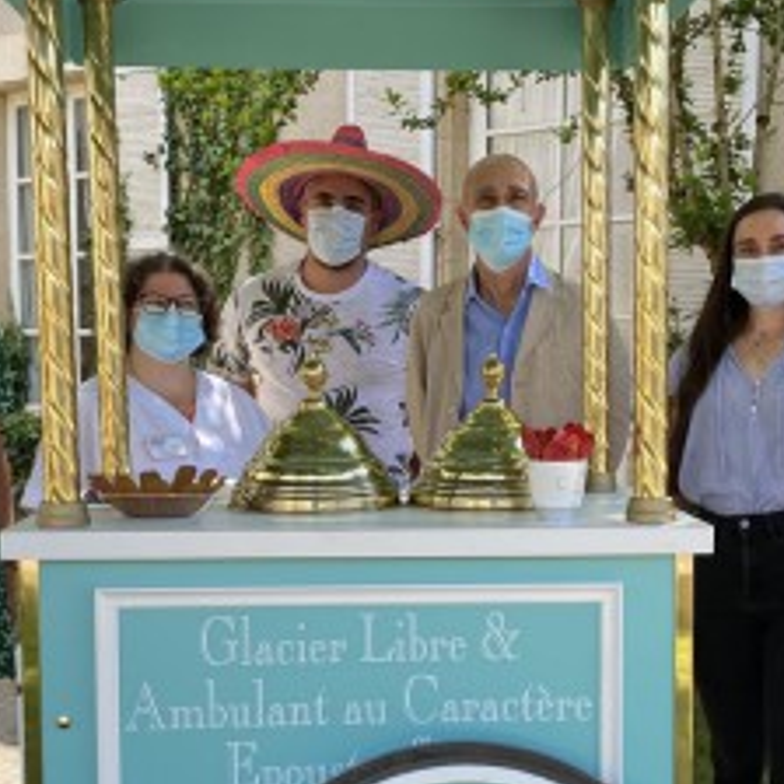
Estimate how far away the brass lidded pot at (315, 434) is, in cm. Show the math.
Edges: (231, 493), (400, 494)
Physical size ≈ 29.5 cm
Apparent size = √((400 - 231)² + (494 - 493)²) = 169 px
Focal length ≈ 1550 px
Depth = focal length · physical size / apparent size = 1550 · 29.5 / 169 = 270.6 cm
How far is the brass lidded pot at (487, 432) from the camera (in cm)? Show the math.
Edges: (491, 356), (490, 512)
Physical size ≈ 27.2 cm
Apparent size = √((491 - 490)² + (512 - 356)²) = 156 px
Depth = focal length · physical size / apparent size = 1550 · 27.2 / 156 = 270.3 cm
